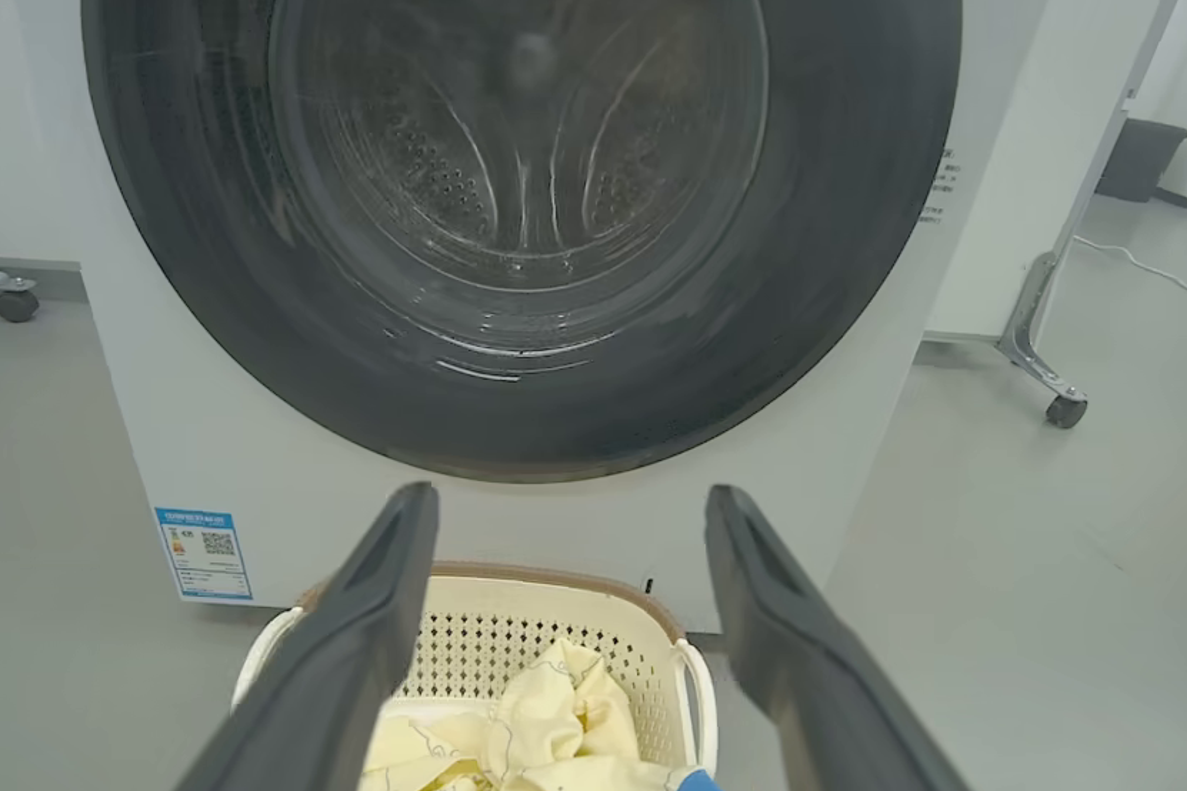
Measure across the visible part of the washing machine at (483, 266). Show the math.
Physical size ≈ 57.7 cm
Edge pixels: (82, 266), (944, 266)
Size in pixels = 944 - 82 = 862 px
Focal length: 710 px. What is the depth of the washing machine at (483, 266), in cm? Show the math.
Depth = focal length · physical size / size in pixels = 710 · 57.7 / 862 = 47.5 cm
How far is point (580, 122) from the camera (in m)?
0.460
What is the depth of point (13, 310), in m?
1.134
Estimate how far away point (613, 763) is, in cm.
43.6
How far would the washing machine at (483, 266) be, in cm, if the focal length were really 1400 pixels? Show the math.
Depth = focal length · physical size / size in pixels = 1400 · 57.7 / 862 = 93.7 cm
